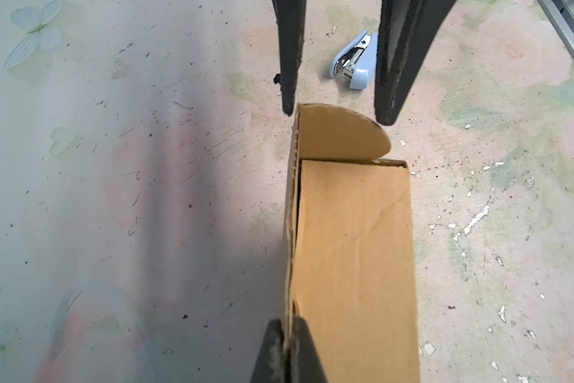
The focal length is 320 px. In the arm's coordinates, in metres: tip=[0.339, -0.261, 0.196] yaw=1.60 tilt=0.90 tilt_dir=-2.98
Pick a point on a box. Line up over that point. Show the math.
Box: at (349, 224)
Spot straight below the gripper: (316, 312)
Offset right in the image ≈ 0.023 m
Offset up in the image ≈ 0.031 m
Image right, in the arm's axes = (cos(yaw), sin(yaw)) = (cos(1.60), sin(1.60)) = (-0.029, 1.000)
Image up, in the arm's axes = (-sin(yaw), cos(yaw)) = (-1.000, -0.029)
Move = offset right · image right + offset up · image up = 0.023 · (-0.029, 1.000) + 0.031 · (-1.000, -0.029) = (-0.032, 0.022) m
Target = tip + move = (0.339, -0.261) + (-0.032, 0.022) = (0.307, -0.239) m
Length of the move = √((-0.032)² + 0.022²) = 0.039 m
Lined up to begin with (within 0.02 m)? 0.039 ≥ 0.02, so no
